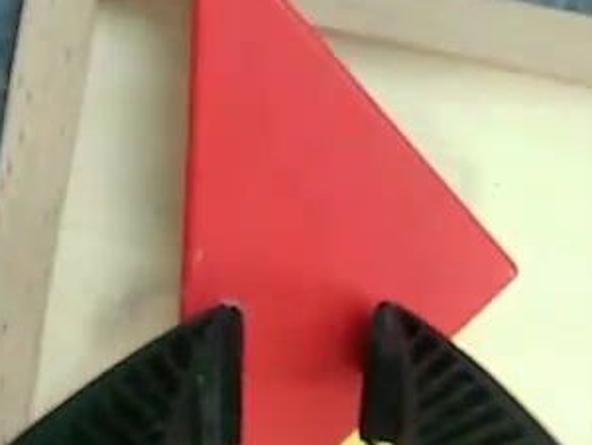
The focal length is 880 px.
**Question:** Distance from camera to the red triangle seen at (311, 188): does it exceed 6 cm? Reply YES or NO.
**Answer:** YES

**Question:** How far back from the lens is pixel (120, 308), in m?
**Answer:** approximately 0.14 m

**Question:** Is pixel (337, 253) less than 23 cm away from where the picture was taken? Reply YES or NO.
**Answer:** YES

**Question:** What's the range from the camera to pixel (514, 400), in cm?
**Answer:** approximately 11 cm

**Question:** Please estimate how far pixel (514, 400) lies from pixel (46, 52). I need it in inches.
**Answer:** approximately 3 in

